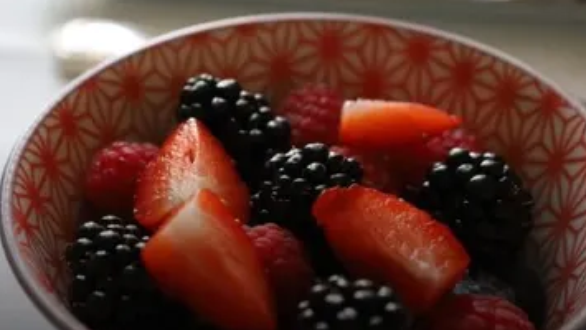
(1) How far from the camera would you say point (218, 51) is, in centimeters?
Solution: Roughly 34.5 cm.
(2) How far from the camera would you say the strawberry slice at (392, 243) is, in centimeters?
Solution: Roughly 29.0 cm.
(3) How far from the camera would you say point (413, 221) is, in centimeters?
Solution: Roughly 29.5 cm.
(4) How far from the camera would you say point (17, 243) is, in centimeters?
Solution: Roughly 28.9 cm.
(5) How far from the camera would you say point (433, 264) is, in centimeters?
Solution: Roughly 28.9 cm.
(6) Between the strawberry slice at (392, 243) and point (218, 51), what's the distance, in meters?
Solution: Roughly 0.077 m in a straight line.
